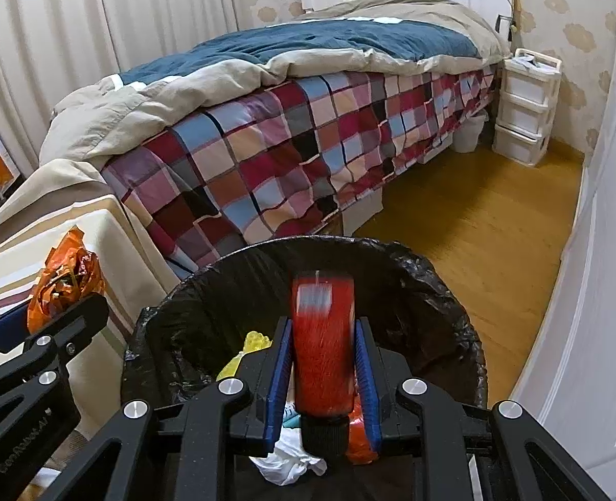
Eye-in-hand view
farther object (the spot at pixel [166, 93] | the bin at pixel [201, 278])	The spot at pixel [166, 93].
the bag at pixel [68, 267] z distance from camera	0.12m.
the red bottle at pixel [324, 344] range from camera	0.11m.
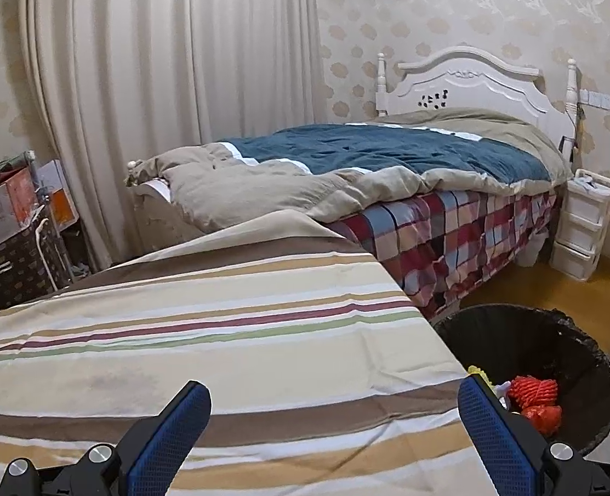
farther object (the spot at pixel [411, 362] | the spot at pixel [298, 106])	The spot at pixel [298, 106].
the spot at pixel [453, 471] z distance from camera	0.17m.
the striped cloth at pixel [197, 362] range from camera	0.29m.
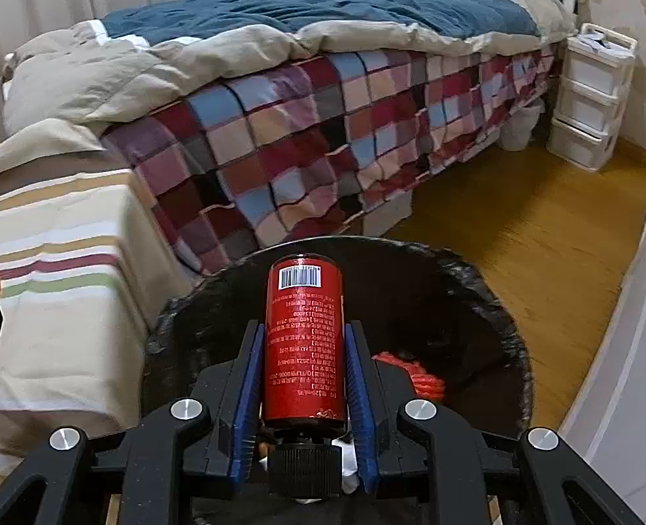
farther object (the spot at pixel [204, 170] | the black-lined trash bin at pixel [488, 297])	The spot at pixel [204, 170].
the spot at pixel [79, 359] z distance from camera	0.19m.
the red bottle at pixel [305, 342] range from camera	0.11m.
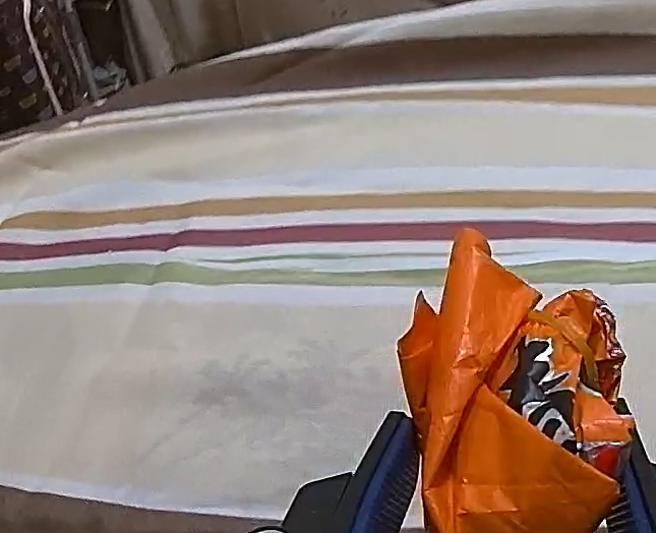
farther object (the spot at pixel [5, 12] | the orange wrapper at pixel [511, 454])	The spot at pixel [5, 12].
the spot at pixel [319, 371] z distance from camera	0.20m.
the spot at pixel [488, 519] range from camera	0.09m.
